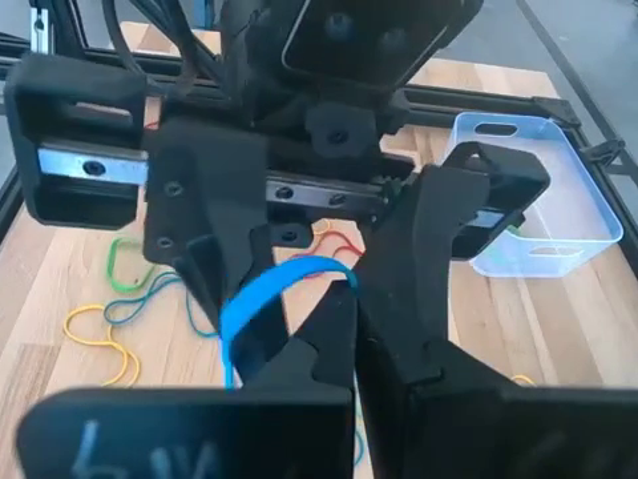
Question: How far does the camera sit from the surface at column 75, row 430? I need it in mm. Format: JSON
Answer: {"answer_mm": 33}

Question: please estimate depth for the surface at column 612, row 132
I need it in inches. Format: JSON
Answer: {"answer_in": 88.8}

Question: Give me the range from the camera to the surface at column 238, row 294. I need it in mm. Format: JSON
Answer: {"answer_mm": 111}

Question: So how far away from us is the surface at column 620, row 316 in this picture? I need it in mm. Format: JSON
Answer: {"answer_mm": 491}

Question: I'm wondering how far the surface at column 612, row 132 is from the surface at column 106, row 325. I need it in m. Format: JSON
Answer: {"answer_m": 2.596}

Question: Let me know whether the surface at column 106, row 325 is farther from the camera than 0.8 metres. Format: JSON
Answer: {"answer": false}

